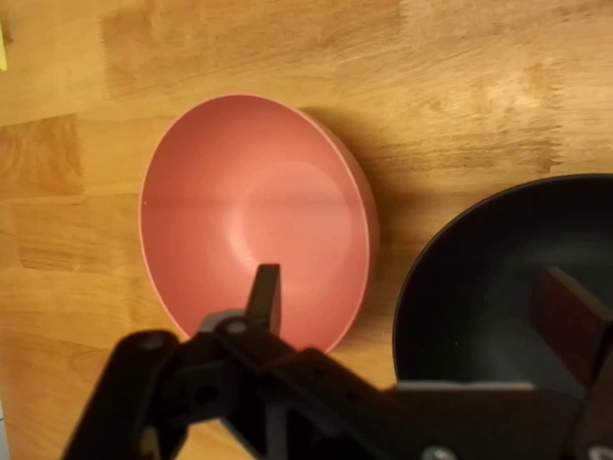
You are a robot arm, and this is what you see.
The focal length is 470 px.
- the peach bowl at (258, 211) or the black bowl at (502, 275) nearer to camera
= black bowl
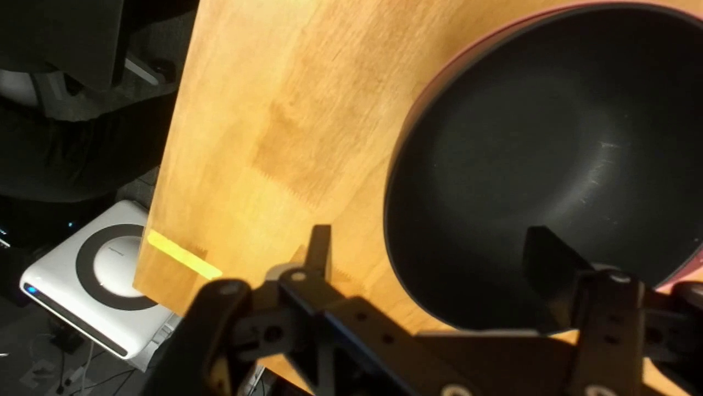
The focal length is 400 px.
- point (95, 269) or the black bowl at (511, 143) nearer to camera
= black bowl at (511, 143)
